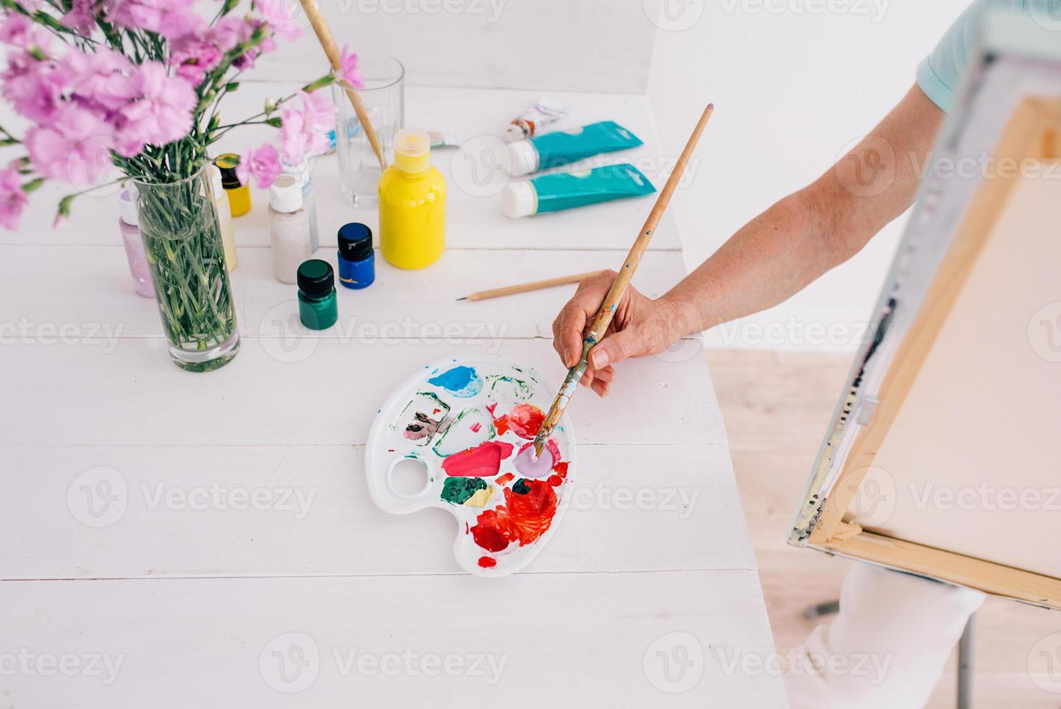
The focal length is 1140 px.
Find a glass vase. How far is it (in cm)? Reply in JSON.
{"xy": [189, 270], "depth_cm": 95.7}
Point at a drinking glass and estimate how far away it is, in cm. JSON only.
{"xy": [381, 120], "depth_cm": 121.1}
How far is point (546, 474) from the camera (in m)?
0.986
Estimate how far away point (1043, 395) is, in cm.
88.4
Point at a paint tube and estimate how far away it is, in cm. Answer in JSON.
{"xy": [574, 190], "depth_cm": 122.2}
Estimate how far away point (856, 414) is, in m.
0.840
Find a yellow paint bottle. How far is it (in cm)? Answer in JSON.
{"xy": [412, 204], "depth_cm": 110.6}
